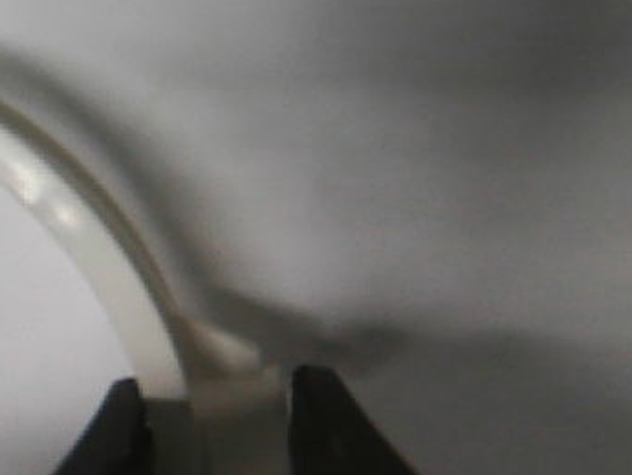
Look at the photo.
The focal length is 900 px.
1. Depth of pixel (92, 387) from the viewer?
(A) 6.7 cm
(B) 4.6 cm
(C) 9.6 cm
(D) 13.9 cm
(D)
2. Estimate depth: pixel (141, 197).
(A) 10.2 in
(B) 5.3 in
(B)
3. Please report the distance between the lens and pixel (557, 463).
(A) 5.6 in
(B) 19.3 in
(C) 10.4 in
(A)
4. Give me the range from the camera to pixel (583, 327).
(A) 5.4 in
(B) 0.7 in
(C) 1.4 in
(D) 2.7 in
(A)
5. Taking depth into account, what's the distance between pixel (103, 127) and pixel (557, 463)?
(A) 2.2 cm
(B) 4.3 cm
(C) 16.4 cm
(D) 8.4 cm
(D)
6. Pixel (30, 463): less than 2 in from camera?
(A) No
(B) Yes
(A)
